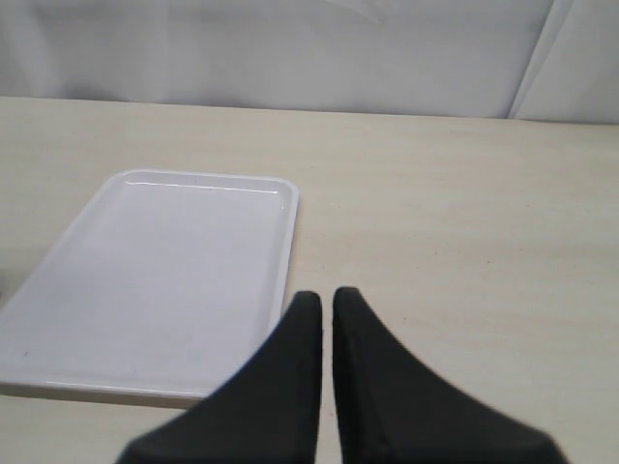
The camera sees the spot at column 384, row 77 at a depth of 26.4 in.
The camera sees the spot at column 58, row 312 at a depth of 14.7 in.
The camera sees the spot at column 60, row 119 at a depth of 25.3 in.
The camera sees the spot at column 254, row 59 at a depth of 26.2 in.
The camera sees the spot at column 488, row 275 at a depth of 17.3 in.
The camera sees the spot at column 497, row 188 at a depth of 22.2 in.
